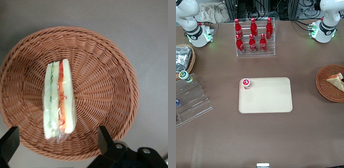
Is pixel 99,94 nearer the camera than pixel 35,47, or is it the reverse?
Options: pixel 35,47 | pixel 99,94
pixel 35,47
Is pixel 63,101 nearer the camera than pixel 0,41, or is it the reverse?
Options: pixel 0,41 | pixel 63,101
pixel 63,101
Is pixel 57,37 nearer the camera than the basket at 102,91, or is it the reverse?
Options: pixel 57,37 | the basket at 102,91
pixel 57,37
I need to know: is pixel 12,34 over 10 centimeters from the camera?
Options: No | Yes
Yes
